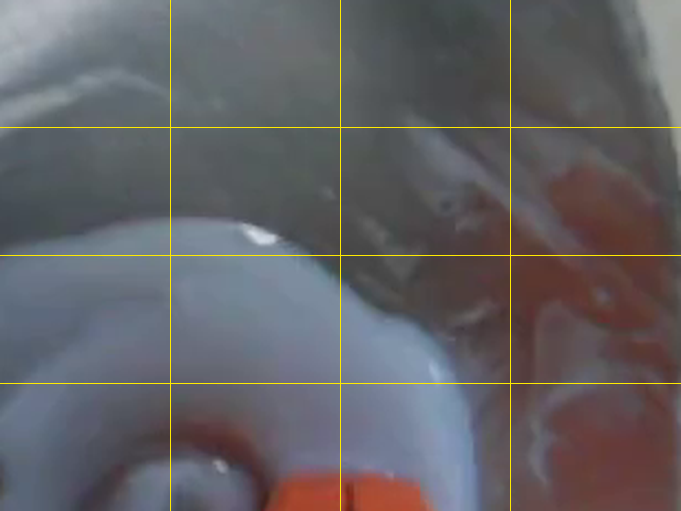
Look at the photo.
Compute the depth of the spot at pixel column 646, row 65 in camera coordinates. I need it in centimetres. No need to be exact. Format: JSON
{"result_cm": 12}
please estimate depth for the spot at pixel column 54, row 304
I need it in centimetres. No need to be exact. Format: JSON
{"result_cm": 11}
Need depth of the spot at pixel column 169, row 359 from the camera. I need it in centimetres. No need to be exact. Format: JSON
{"result_cm": 11}
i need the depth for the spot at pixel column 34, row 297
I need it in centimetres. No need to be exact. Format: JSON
{"result_cm": 11}
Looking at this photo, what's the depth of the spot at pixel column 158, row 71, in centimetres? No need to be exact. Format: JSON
{"result_cm": 11}
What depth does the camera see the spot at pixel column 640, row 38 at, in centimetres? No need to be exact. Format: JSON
{"result_cm": 12}
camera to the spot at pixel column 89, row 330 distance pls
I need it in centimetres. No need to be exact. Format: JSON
{"result_cm": 11}
